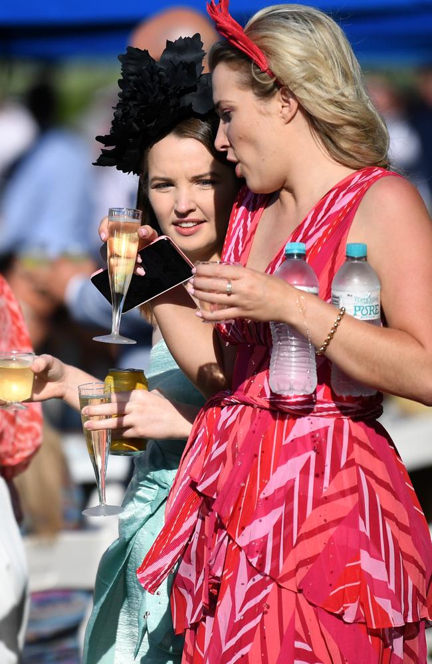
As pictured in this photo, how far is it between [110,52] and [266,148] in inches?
329

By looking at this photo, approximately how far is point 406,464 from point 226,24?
18.2 feet

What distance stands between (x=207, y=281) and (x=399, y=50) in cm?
822

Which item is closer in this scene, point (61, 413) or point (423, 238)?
point (423, 238)

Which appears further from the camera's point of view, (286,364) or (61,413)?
(61,413)

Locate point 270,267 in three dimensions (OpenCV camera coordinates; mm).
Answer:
(139, -165, 4543)

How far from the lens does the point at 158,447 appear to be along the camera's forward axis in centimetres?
593

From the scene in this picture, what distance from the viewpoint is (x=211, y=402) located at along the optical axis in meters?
5.04

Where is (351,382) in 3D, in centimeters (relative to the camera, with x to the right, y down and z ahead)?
(33, 12, 427)

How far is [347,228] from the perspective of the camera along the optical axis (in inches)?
166

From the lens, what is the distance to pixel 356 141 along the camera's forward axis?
14.7 feet

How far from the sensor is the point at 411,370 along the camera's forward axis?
3.99 m

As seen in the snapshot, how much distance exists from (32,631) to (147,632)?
4.12m

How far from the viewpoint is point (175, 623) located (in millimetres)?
4691

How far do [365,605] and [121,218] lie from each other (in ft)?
4.94

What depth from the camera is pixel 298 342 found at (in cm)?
417

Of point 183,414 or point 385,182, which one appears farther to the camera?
point 183,414

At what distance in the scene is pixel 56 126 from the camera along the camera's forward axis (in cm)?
1381

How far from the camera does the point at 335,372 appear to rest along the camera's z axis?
4.28 meters

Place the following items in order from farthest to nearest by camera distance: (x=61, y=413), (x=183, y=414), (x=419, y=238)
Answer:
1. (x=61, y=413)
2. (x=183, y=414)
3. (x=419, y=238)

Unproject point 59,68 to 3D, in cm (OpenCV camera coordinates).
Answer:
(-118, -199, 1337)

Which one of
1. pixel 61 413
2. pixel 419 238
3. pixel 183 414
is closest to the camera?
pixel 419 238

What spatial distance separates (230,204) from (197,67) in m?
0.48
